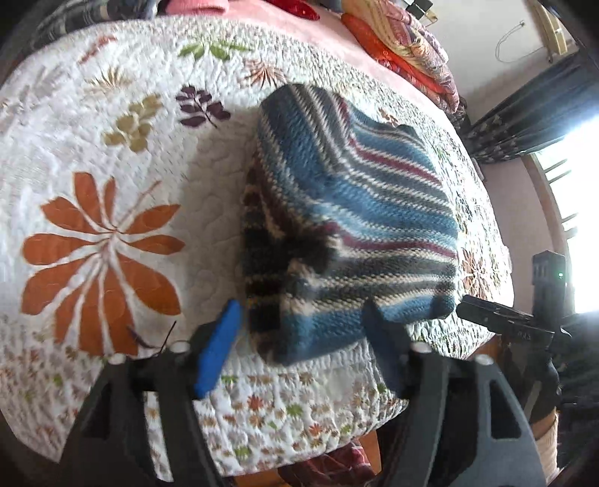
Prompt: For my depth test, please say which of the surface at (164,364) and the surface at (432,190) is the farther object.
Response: The surface at (432,190).

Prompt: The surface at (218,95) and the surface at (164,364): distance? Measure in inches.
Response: My estimate is 11 in.

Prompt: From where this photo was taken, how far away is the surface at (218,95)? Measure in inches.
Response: Somewhere near 9 in.

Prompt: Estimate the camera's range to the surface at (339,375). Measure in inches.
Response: Maybe 8 in.

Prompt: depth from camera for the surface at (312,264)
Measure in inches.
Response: I'd say 5 in.

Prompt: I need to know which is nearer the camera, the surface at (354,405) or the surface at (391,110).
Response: That would be the surface at (354,405).

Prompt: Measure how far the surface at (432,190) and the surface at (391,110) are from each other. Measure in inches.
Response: Best guess: 13 in.

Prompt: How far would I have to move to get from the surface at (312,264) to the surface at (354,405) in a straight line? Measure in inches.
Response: 6 in

